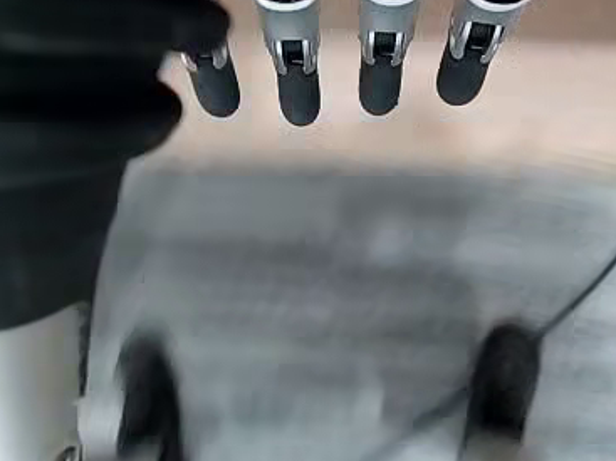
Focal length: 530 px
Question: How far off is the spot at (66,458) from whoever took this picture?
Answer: about 15.0 centimetres

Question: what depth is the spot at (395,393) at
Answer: about 62.3 centimetres

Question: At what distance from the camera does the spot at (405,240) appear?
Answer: about 64.0 centimetres

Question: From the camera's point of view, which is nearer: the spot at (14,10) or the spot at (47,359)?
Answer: the spot at (14,10)

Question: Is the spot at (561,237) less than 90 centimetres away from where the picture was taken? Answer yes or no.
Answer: yes

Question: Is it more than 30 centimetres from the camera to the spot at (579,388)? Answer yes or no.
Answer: yes

